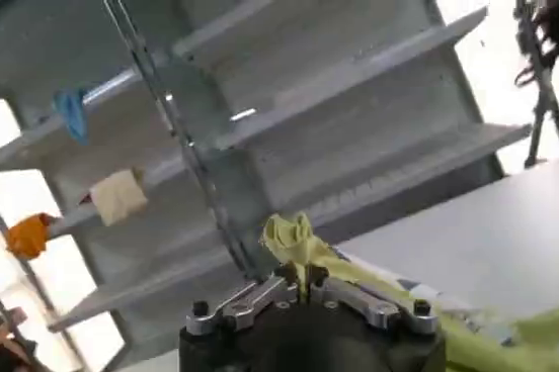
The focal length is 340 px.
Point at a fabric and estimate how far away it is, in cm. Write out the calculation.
Position in the image: (118, 196)
Opposite edges: (97, 207), (139, 185)
Size in pixels = √((139 − 97)² + (207 − 185)²) = 47 px
True size ≈ 17.6 cm
Distance from the camera = focal length × true size / size in pixels = 340 × 17.6 / 47 = 127.3 cm
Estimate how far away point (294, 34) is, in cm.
137.9
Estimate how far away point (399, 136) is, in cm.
137.3
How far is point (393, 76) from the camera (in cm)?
133.0
